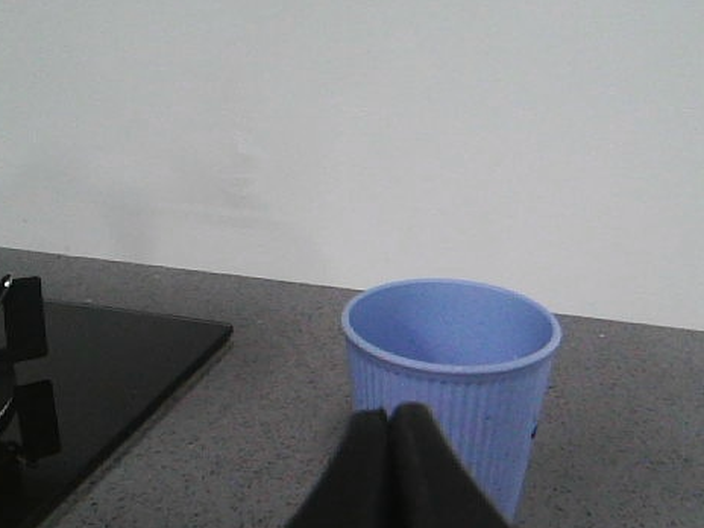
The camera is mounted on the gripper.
Prompt: distance camera the surface at (455,113)
Give it in centimetres.
Response: 53.2 cm.

Prompt: In three-dimensional space, how far apart are the surface at (437,433) and the surface at (455,113), in centimetres?
Response: 45.6 cm.

Prompt: Estimate the camera's range to the surface at (425,103). Give it in centimetres.
Response: 53.5 cm.

Prompt: How far from the camera would you say the surface at (287,418) is, in centimetres?
Response: 42.5 cm.

Prompt: How far away does the surface at (232,248) sit from the point where this was shot, in centimetres?
Response: 61.2 cm.

Prompt: Can you estimate how far the surface at (232,248) is from the surface at (217,442), in centimetres?
Response: 23.9 cm.

Prompt: How far away from the viewer does the surface at (217,442) sit, in centimetres?
Response: 40.0 cm.

Prompt: How far is it from the surface at (287,418) over to the surface at (425,103), in centimetres?
Response: 24.7 cm.

